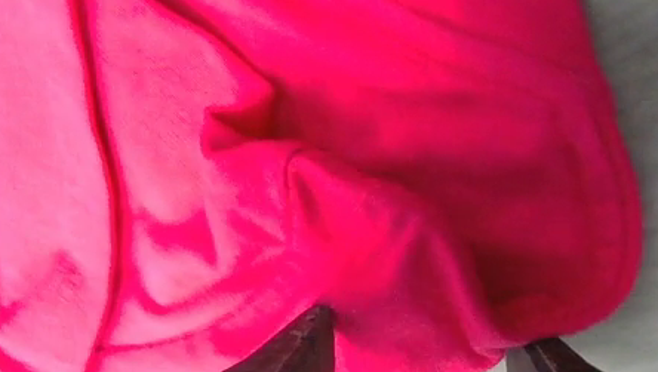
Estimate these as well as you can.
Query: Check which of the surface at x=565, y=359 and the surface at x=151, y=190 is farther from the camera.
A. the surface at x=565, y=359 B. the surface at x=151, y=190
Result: B.
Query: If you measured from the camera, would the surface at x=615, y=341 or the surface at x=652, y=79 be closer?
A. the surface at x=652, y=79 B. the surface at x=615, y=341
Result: A.
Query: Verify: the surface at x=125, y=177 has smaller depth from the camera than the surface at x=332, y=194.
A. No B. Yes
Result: A.
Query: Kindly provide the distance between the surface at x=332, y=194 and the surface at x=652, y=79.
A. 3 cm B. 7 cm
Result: B.
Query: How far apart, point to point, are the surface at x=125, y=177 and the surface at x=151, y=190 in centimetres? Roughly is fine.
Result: 1 cm
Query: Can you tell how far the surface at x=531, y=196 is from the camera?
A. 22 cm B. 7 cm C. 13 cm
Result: C.
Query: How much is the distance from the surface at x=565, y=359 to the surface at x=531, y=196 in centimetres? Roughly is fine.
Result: 4 cm
